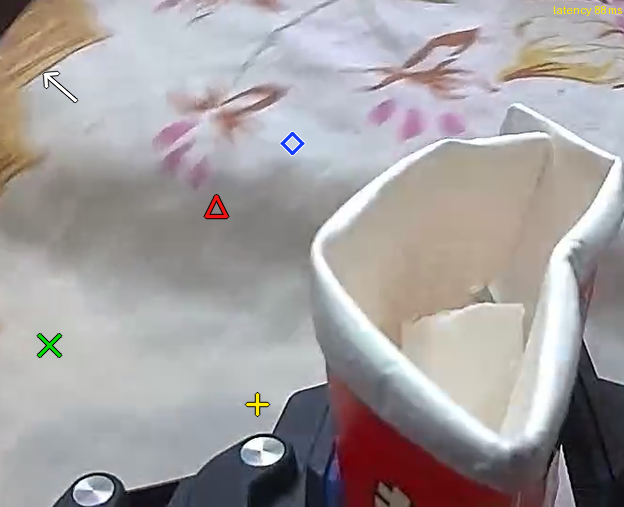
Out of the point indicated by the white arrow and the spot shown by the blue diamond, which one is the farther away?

The point indicated by the white arrow

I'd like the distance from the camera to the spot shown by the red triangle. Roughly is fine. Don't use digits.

Seventeen centimetres

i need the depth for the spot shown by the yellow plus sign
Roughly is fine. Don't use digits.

Fifteen centimetres

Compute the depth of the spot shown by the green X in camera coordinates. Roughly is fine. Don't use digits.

Seventeen centimetres

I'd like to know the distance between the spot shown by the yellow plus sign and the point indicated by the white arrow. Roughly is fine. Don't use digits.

Sixteen centimetres

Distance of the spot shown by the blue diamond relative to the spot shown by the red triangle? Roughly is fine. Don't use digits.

Three centimetres

